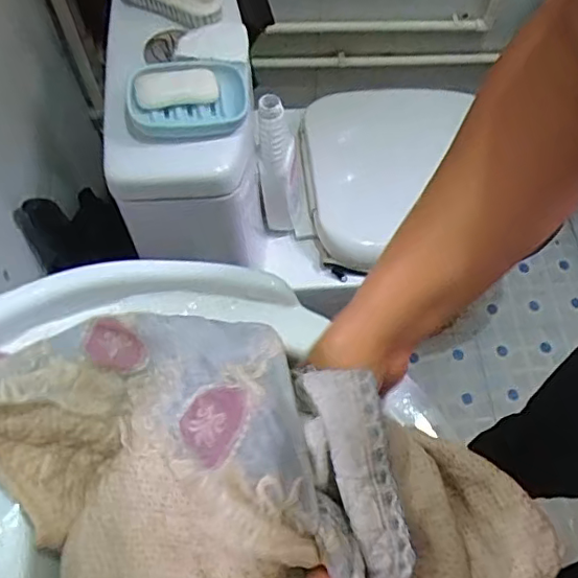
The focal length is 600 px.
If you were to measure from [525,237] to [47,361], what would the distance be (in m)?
0.321

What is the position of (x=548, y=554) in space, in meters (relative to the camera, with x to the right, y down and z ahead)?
(0.154, 0.158, 0.341)

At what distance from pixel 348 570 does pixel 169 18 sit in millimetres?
653

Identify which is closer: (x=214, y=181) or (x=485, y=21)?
(x=214, y=181)

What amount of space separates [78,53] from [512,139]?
2.638ft

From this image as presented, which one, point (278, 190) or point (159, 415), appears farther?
point (278, 190)

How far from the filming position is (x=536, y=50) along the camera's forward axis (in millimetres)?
319

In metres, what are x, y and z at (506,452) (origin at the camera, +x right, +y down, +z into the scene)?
(0.297, 0.223, 0.793)

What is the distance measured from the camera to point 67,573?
0.384 metres

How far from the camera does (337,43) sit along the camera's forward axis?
1.370m

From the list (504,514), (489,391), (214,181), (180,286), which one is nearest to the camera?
(504,514)

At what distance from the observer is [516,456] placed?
0.773 meters

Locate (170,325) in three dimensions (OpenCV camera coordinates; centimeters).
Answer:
(-8.1, 2.5, 41.7)

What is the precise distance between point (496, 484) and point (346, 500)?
0.109 metres

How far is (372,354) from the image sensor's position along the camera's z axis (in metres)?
0.369

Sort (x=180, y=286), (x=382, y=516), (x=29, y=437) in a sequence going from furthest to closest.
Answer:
(x=180, y=286) → (x=29, y=437) → (x=382, y=516)

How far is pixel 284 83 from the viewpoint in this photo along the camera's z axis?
1.397 meters

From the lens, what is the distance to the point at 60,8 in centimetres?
87.3

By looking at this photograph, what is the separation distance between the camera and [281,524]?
30.3cm

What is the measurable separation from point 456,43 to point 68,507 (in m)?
1.275

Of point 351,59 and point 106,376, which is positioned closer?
point 106,376

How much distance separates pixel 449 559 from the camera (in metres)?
0.335

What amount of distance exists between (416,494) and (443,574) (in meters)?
0.050
